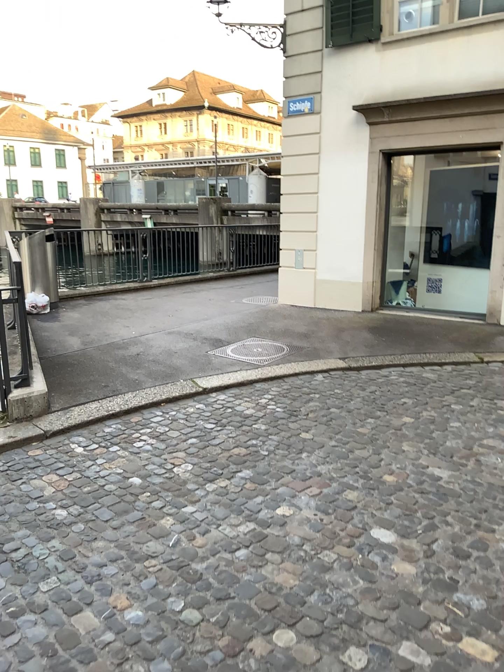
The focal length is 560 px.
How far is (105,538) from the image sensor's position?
9.08 feet

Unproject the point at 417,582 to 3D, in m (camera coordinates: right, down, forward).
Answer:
(0.68, 1.03, 2.32)

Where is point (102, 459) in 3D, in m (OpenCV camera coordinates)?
(-0.99, 0.83, 3.69)

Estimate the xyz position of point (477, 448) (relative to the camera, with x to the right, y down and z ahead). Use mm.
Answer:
(1427, 730, 3557)

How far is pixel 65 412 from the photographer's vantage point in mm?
4508

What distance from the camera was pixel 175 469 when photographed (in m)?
3.50

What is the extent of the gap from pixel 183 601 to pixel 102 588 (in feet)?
1.23

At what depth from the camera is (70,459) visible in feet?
12.2

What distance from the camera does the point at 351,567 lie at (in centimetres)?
244

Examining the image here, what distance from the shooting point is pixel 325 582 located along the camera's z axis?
7.70 feet

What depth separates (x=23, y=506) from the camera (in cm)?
311

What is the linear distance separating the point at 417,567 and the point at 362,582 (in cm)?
27

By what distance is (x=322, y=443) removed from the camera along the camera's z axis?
148 inches

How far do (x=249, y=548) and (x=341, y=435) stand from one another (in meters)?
1.44

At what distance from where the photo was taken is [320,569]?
2436mm

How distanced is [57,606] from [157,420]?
2.12 m
